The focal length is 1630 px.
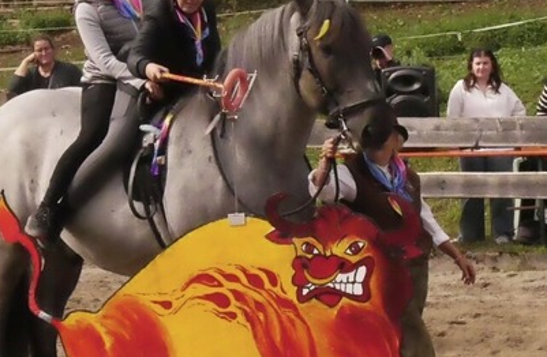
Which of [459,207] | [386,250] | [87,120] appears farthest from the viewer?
[459,207]

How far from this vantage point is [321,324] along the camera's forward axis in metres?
6.82

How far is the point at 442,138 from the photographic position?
43.4ft

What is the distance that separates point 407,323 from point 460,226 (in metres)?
6.04

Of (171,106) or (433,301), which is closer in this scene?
(171,106)

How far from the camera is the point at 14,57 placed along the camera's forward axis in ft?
80.6

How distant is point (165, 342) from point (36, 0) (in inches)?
849

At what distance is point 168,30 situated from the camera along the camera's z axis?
25.5ft

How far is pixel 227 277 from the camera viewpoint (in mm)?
6904

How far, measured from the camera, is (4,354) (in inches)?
342

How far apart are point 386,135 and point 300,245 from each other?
596 mm

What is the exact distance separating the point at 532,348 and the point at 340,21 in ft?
12.2

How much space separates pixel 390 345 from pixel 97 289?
6.15 m

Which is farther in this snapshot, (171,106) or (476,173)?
(476,173)

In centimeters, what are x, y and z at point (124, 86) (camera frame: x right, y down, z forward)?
(-74, -46, 807)

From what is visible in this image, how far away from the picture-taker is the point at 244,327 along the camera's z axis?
689 centimetres

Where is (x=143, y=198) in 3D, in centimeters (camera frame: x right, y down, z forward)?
(-62, 10, 782)

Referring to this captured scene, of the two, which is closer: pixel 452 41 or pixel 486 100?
pixel 486 100

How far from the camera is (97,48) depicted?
816 centimetres

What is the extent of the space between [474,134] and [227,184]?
5982mm

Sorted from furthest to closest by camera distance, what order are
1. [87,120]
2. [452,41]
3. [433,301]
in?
1. [452,41]
2. [433,301]
3. [87,120]

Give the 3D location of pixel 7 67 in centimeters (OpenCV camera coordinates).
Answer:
(-389, -162, 2380)

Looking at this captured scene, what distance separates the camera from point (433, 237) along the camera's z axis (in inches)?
307
